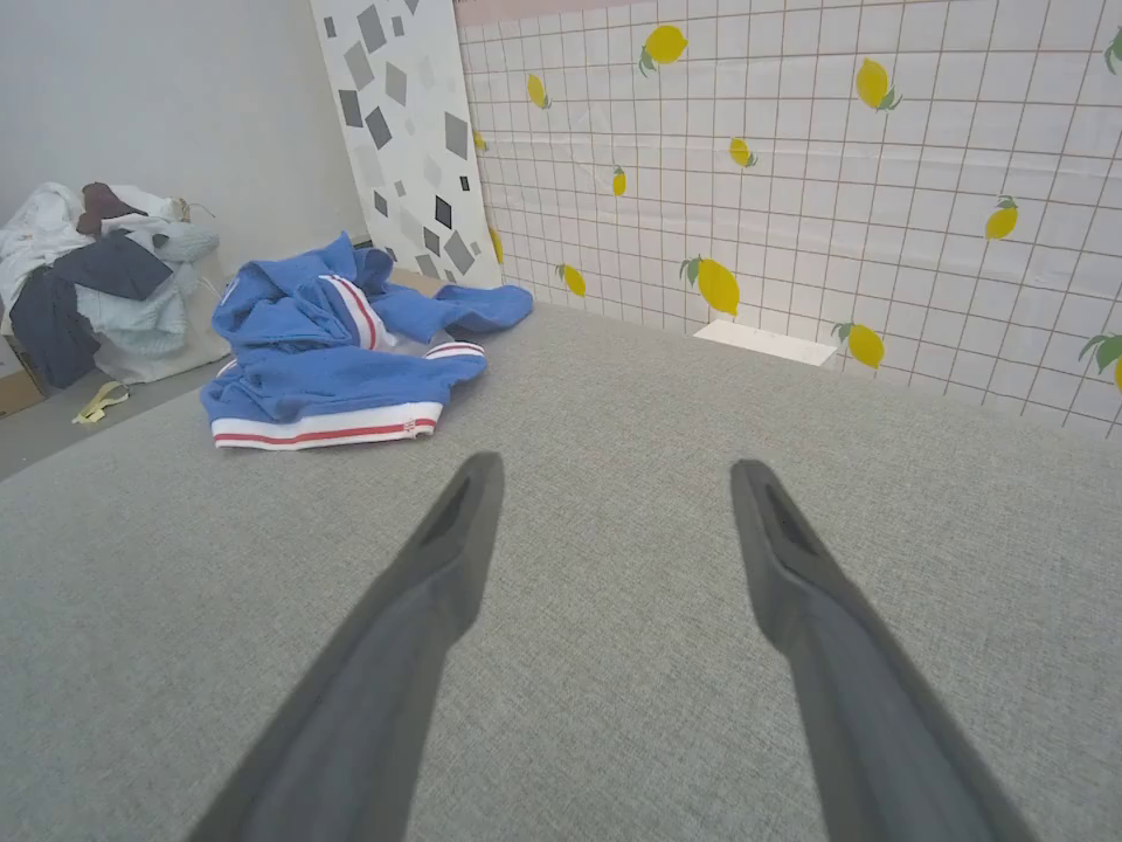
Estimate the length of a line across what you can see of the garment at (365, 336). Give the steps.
Actual size ≈ 20.7 cm
Edge pixels: (233, 350), (517, 322)
Size in the image = √((517 - 233)² + (350 - 322)²) = 285 px
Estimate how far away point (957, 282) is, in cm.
73.0
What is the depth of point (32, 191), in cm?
129.6
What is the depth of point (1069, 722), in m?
0.176
